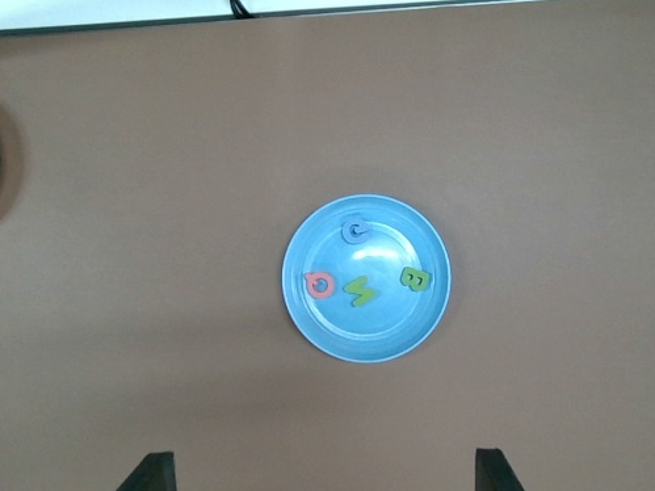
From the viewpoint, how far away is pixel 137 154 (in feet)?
2.125

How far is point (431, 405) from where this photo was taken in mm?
605

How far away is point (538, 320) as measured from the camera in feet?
1.977

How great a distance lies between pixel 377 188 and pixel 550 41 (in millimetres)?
280

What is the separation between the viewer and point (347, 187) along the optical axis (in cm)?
62.8

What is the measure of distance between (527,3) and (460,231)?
0.293 metres

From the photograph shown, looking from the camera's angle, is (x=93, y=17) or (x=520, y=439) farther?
(x=93, y=17)

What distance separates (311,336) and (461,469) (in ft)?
0.806

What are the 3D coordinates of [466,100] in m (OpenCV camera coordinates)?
(0.171, -0.178, 0.623)

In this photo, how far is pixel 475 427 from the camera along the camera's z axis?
0.599 metres

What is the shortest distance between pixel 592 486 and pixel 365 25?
633 millimetres

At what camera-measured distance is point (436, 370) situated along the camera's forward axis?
607mm

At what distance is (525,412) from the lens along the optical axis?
597 mm

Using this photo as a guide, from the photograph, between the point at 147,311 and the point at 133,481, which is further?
the point at 147,311

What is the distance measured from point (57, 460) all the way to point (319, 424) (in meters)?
0.327

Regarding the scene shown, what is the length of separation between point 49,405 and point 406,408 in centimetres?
44.0

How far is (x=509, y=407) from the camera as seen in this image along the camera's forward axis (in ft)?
1.963

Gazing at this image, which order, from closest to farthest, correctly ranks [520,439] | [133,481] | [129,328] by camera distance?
[133,481] < [520,439] < [129,328]

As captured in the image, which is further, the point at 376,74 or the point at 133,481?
the point at 376,74

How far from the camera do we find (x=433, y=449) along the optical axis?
1.970 ft

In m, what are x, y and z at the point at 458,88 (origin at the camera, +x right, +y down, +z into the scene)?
(0.162, -0.192, 0.625)

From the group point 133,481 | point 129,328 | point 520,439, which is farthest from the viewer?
point 129,328

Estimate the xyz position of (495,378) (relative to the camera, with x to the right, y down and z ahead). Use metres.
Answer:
(0.206, 0.163, 0.602)
